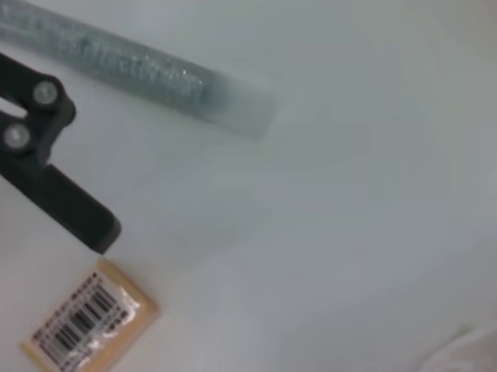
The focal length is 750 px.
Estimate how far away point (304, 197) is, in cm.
22.7
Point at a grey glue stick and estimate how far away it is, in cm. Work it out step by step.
Position in the image: (99, 53)
Opposite edges: (75, 69), (92, 26)
Apparent size = √((92 − 75)² + (69 − 26)²) = 46 px
Actual size ≈ 1.5 cm
Depth = focal length × actual size ÷ apparent size = 750 × 1.5 ÷ 46 = 24.5 cm
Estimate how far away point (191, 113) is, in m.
0.238
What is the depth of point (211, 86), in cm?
23.2
